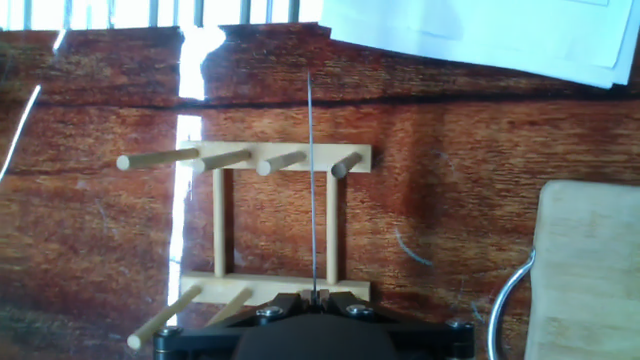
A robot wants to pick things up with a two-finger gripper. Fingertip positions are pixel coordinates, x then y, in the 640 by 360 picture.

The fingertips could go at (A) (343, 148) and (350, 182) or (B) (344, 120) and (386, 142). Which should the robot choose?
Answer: A

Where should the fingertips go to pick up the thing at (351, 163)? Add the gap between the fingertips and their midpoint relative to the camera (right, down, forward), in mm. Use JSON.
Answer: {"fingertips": [[328, 154], [367, 174]], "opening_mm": 31, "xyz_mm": [17, -8, 314]}

